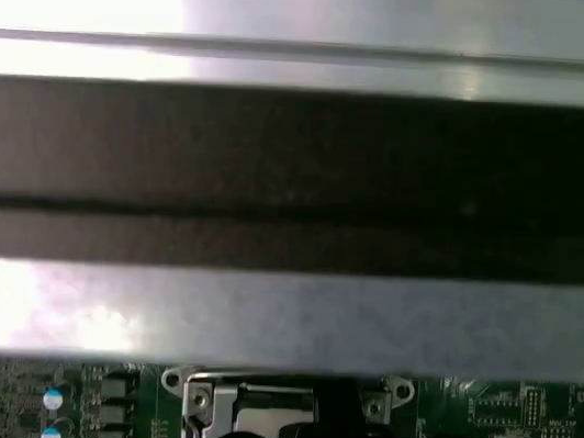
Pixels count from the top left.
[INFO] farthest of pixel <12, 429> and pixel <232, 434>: pixel <12, 429>
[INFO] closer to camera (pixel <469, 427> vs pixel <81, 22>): pixel <469, 427>
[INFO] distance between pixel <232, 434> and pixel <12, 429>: 96 mm
